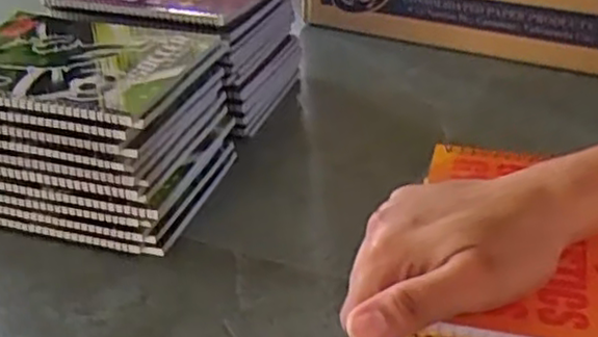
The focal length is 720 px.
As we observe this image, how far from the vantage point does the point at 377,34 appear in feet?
2.899

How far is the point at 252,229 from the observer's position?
0.553 m

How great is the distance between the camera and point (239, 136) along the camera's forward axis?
0.672 meters

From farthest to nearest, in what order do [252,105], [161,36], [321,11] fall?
[321,11]
[252,105]
[161,36]

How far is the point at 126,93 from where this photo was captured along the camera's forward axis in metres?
0.499

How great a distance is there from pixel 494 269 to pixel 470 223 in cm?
2.2

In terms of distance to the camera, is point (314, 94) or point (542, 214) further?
point (314, 94)

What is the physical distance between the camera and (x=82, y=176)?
0.508 m

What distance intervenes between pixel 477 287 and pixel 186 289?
0.251 metres

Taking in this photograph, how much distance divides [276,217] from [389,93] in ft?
0.845

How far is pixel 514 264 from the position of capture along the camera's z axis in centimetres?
29.5

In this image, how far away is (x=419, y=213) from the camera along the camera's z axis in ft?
1.040

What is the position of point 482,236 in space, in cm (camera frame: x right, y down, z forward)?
(7.4, 2.8, 29.6)

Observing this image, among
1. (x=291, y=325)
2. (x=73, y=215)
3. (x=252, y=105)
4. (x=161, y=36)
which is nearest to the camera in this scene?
(x=291, y=325)

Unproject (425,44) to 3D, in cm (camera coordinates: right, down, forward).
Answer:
(14.7, -14.5, 85.4)

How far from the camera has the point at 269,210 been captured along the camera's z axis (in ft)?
1.908

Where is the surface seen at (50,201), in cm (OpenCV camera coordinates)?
(-18.6, 2.4, 52.9)

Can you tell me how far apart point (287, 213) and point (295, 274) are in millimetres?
82

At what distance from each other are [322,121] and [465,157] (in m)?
0.311

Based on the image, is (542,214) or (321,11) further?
(321,11)

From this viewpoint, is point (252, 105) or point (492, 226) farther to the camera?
point (252, 105)

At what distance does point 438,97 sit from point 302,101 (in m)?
0.141

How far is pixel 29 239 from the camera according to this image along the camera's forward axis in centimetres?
55.0
